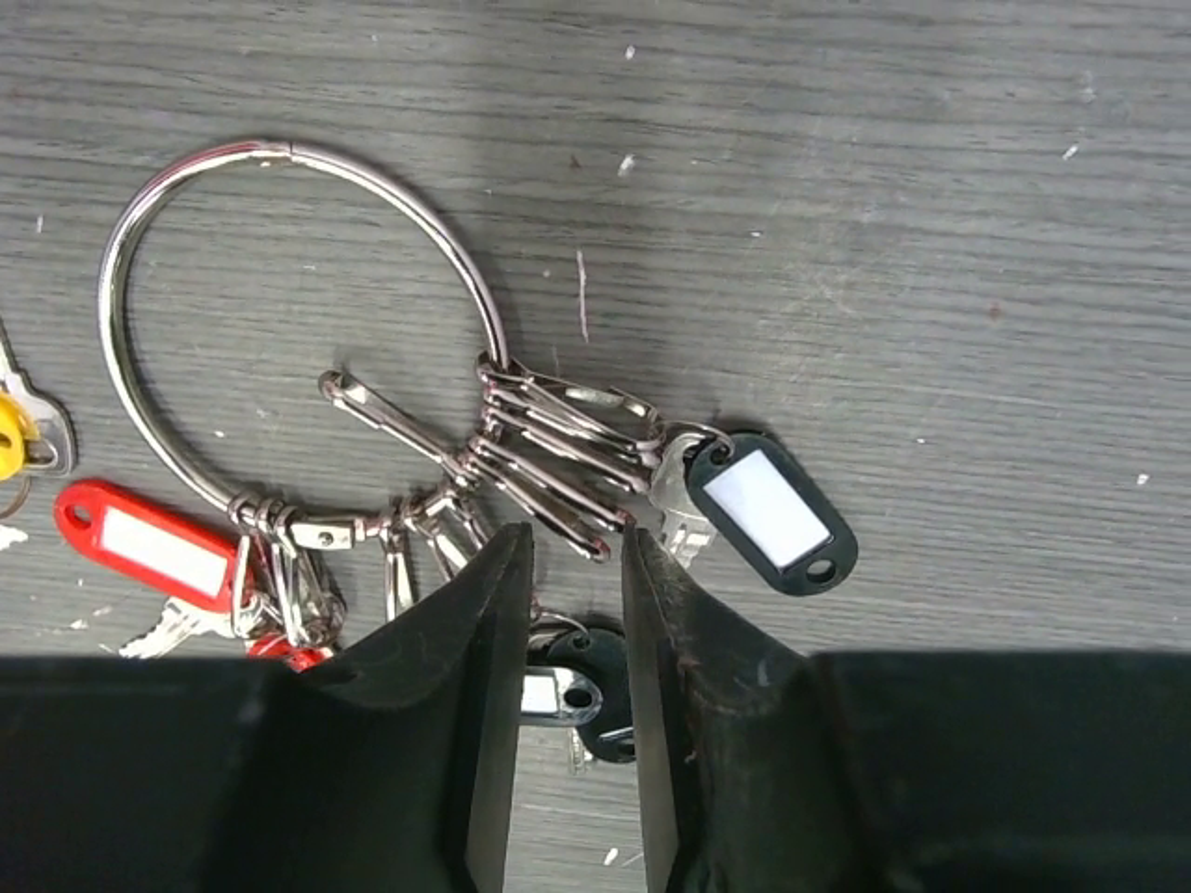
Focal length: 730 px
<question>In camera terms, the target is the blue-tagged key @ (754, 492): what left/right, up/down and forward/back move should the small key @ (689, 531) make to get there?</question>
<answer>right: 1.2cm, up: 0.9cm, back: 0.9cm</answer>
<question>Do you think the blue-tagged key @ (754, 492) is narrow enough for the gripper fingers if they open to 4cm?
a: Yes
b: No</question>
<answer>a</answer>
